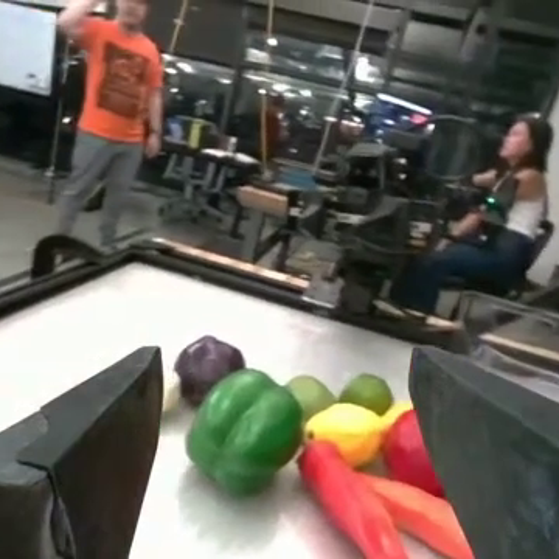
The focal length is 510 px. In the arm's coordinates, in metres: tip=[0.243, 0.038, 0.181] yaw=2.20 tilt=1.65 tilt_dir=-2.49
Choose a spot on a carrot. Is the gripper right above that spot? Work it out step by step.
Carrot: at (424, 517)
Going straight down, the gripper lands: below the picture
Error right in the picture: about 0.157 m
Error up in the picture: about 0.187 m
Picture right, in the arm's axes = (cos(yaw), sin(yaw)) = (cos(2.20), sin(2.20)) = (-0.589, 0.808)
Picture up, in the arm's axes = (-sin(yaw), cos(yaw)) = (-0.808, -0.589)
Move = error right * picture right + error up * picture up = 0.157 * (-0.589, 0.808) + 0.187 * (-0.808, -0.589) = (-0.244, 0.017) m
Target = tip + move = (0.243, 0.038) + (-0.244, 0.017) = (-0.001, 0.055) m
Distance to move = sqrt((-0.244)^2 + 0.017^2) = 0.245 m
Lined up (within 0.02 m)? 0.245 >= 0.02, so no
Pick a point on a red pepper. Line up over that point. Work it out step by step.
Red pepper: at (348, 499)
Going straight down, the gripper lands: below the picture
Error right in the picture: about 0.099 m
Error up in the picture: about 0.178 m
Picture right, in the arm's axes = (cos(yaw), sin(yaw)) = (cos(2.20), sin(2.20)) = (-0.589, 0.808)
Picture up, in the arm's axes = (-sin(yaw), cos(yaw)) = (-0.808, -0.589)
Move = error right * picture right + error up * picture up = 0.099 * (-0.589, 0.808) + 0.178 * (-0.808, -0.589) = (-0.202, -0.025) m
Target = tip + move = (0.243, 0.038) + (-0.202, -0.025) = (0.041, 0.013) m
Distance to move = sqrt((-0.202)^2 + (-0.025)^2) = 0.204 m
Lined up before the move (within 0.02 m)? 0.204 >= 0.02, so no
